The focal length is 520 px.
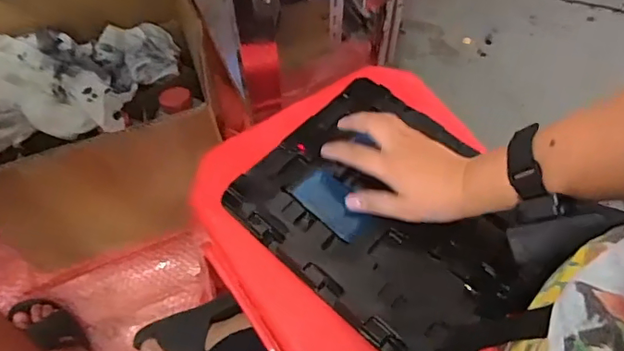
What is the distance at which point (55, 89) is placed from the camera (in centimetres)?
81.9

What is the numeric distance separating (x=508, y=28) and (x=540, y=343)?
121.8 centimetres

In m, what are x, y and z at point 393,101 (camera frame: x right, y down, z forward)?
(0.091, -0.083, 0.577)

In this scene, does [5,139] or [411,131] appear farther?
[5,139]

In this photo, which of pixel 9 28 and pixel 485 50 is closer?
pixel 9 28

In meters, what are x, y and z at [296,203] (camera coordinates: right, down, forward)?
(-0.015, 0.028, 0.521)

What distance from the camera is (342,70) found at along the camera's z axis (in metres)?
1.237

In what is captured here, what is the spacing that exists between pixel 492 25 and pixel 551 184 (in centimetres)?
108.6

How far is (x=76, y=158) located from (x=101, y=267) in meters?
0.311

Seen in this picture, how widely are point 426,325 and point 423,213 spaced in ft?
0.325

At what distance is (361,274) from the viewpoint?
48.1 centimetres

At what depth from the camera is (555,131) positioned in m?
0.383

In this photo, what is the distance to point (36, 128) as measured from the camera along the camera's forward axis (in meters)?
0.814

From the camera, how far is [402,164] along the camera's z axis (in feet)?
1.548

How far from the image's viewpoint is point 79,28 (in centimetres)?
95.1

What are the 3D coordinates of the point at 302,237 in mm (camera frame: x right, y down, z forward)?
(-8, 60, 497)

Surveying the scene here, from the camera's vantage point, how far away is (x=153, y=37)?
3.083ft

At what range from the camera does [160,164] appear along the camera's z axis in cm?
83.1

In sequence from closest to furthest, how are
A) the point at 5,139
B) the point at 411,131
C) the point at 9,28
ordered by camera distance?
the point at 411,131 → the point at 5,139 → the point at 9,28

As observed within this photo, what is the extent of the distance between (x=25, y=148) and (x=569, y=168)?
775mm

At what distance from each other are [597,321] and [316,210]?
0.305 metres

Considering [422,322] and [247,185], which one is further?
[247,185]

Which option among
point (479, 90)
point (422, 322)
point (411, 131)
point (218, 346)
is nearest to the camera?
point (422, 322)
